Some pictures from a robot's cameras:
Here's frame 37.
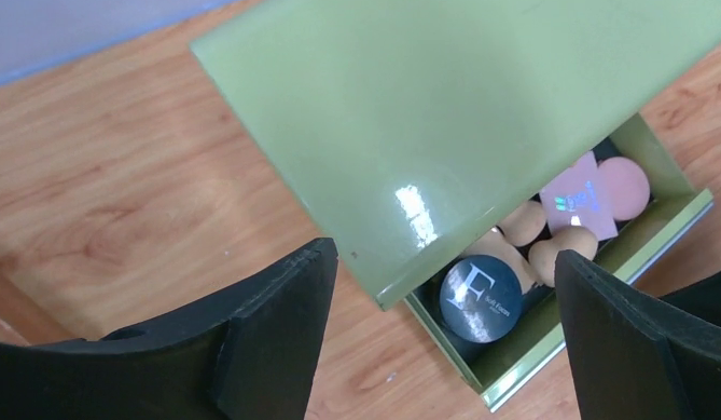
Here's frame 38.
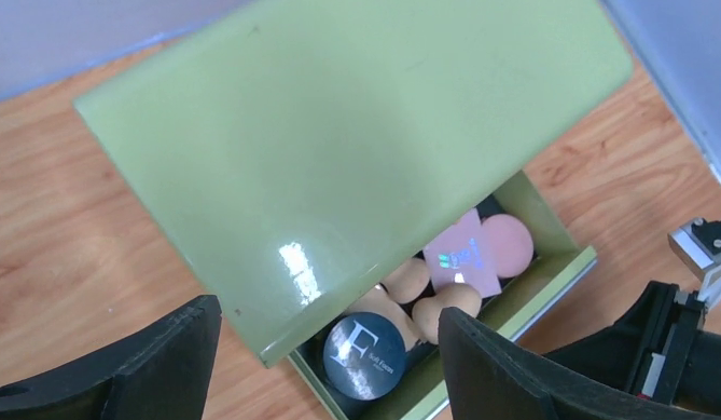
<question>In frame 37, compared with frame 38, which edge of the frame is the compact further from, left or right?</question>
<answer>Left.</answer>
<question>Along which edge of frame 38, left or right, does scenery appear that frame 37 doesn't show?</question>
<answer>Right.</answer>
